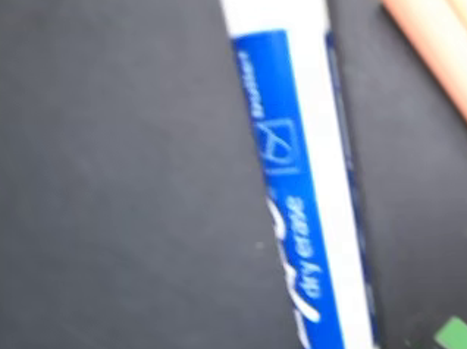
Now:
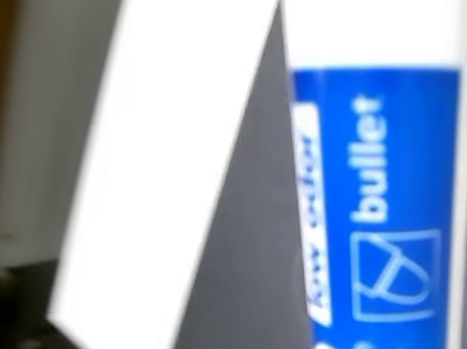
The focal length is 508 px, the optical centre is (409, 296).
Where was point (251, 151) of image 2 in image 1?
out of view
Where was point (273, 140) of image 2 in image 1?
out of view
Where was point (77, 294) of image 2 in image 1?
out of view
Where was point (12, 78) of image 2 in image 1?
out of view
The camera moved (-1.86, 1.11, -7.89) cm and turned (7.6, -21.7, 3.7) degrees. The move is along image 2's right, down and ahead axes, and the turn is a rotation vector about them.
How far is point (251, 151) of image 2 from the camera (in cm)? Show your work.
In image 1: out of view, so can't triangulate
Depth ~ 23.1 cm
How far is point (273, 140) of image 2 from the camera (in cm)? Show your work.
In image 1: out of view, so can't triangulate
Depth ~ 22.4 cm
